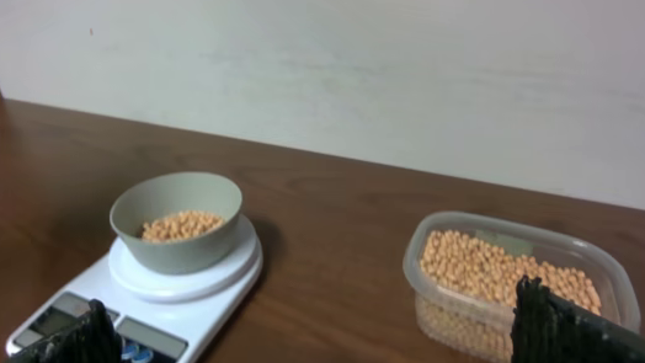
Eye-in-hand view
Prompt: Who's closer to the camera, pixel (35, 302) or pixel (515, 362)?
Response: I'd say pixel (515, 362).

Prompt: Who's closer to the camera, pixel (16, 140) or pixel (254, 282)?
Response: I'd say pixel (254, 282).

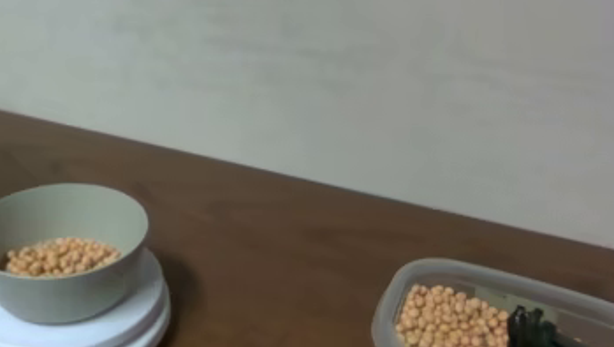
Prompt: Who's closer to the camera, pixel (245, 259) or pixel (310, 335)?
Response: I'd say pixel (310, 335).

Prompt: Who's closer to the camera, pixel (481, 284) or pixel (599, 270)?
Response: I'd say pixel (481, 284).

